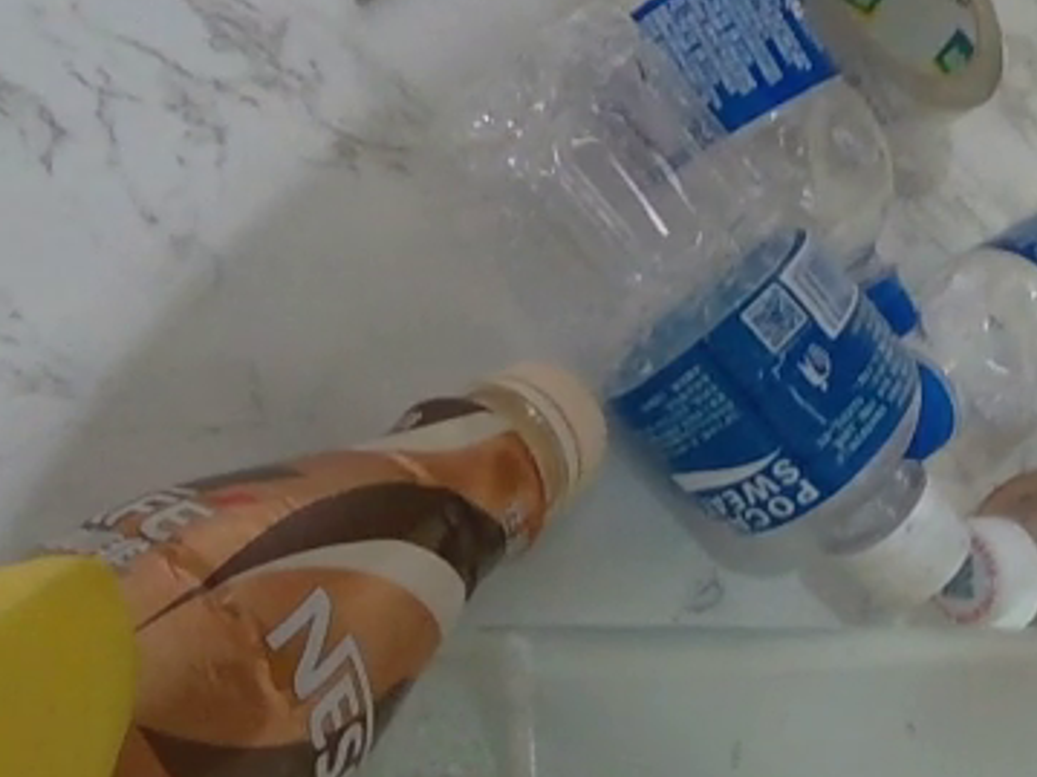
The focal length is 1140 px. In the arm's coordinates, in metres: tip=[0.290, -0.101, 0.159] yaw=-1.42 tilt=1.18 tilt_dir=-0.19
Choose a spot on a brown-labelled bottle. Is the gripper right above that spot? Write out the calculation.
Brown-labelled bottle: at (287, 654)
Where the gripper would land: (291, 745)
Gap right in the picture: about -0.002 m
Gap up in the picture: about 0.012 m
Picture right, in the arm's axes = (cos(yaw), sin(yaw)) = (cos(-1.42), sin(-1.42)) = (0.150, -0.989)
Picture up, in the arm's axes = (-sin(yaw), cos(yaw)) = (0.989, 0.150)
Move = gap right * picture right + gap up * picture up = -0.002 * (0.150, -0.989) + 0.012 * (0.989, 0.150) = (0.012, 0.004) m
New position = tip + move = (0.290, -0.101) + (0.012, 0.004) = (0.302, -0.097) m
Distance to move = sqrt(0.012^2 + 0.004^2) = 0.013 m
Lined up (within 0.02 m)? 0.013 < 0.02, so yes
